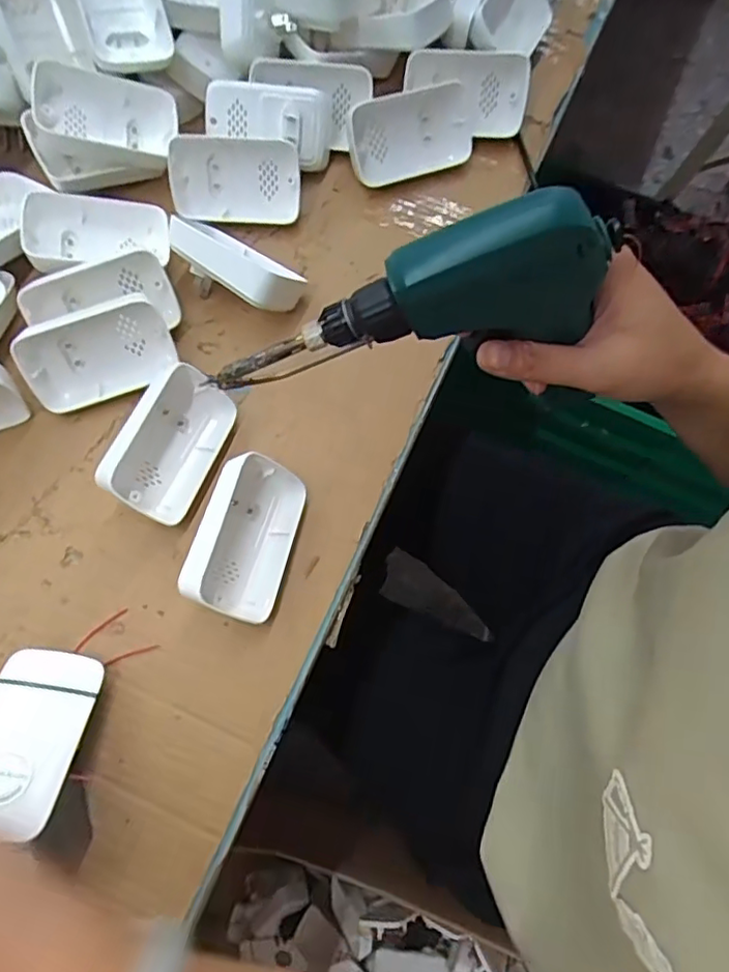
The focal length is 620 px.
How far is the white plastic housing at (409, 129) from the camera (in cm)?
48.0
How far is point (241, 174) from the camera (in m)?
0.45
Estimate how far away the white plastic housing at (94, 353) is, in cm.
41.8
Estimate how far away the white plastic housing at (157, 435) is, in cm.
40.1
